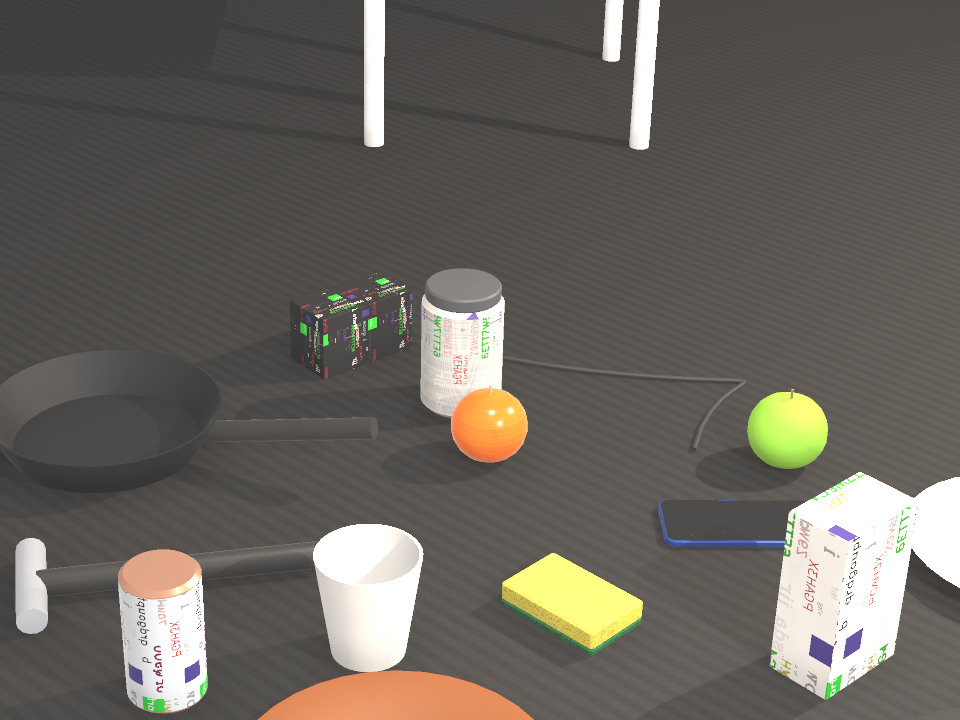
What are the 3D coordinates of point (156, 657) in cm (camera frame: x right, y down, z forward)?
(-25.8, 23.7, 145.7)

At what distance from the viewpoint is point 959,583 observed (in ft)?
5.409

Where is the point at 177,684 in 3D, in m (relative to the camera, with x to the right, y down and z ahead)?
(-0.244, 0.262, 1.473)

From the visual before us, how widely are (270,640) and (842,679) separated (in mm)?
488

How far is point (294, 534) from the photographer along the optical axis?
172.4 cm

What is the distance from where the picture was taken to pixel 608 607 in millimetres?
1593

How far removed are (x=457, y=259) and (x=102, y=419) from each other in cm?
55.5

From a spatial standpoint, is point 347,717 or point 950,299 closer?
point 347,717

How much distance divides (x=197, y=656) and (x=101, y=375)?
0.541m

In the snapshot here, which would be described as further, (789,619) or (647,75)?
(647,75)

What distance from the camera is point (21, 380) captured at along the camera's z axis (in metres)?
1.894

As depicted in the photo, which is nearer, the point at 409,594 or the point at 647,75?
the point at 409,594

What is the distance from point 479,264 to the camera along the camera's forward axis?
225.9 cm

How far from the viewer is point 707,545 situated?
1720 millimetres

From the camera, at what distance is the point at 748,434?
184.5 centimetres

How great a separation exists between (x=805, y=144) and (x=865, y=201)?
0.210m

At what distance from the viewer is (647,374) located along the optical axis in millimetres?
2009
